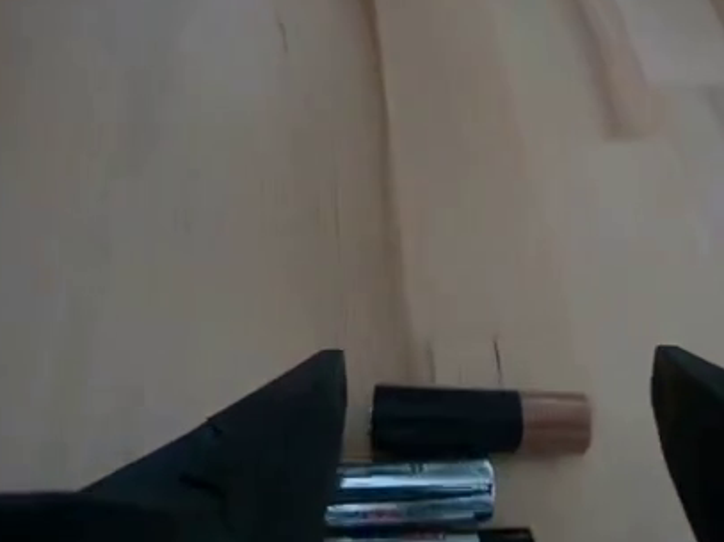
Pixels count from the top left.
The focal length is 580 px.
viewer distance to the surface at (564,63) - 19.3 cm
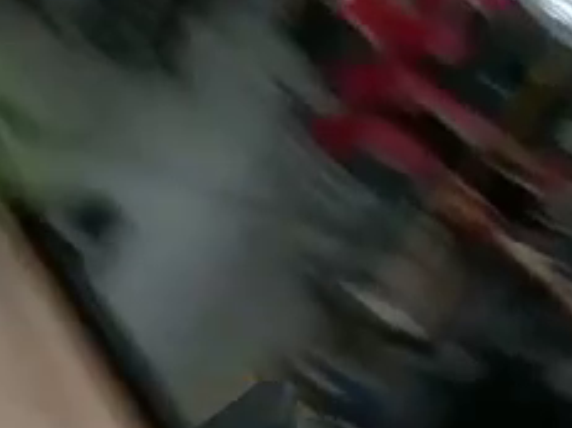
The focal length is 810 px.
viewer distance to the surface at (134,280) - 263.2 cm
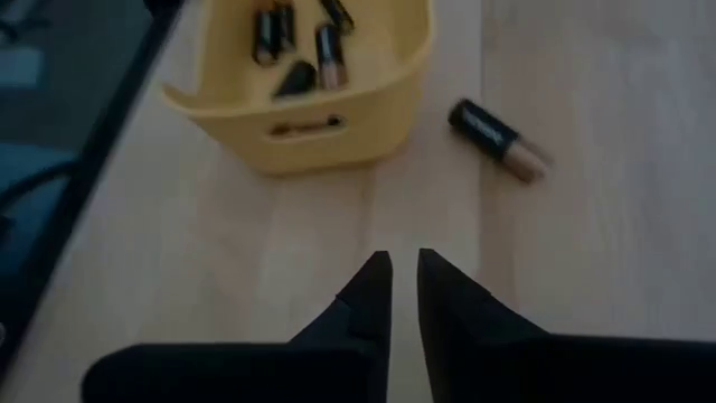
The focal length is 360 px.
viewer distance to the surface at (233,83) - 19.1 cm
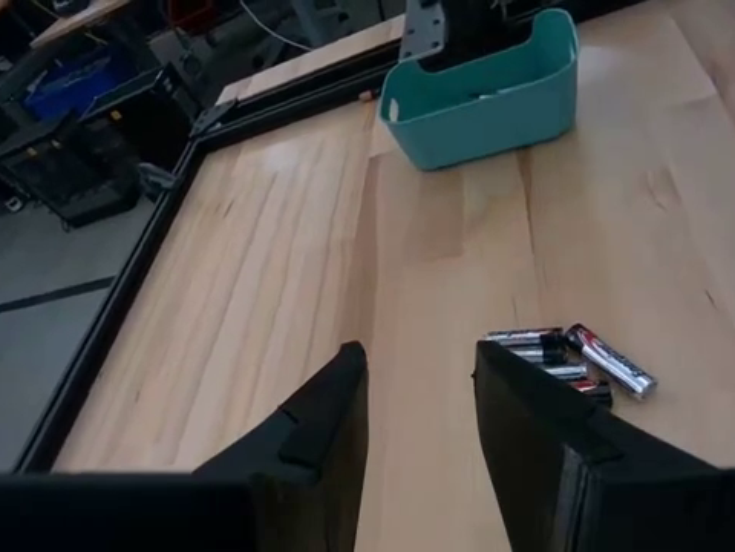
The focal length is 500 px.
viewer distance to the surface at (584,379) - 25.8 cm
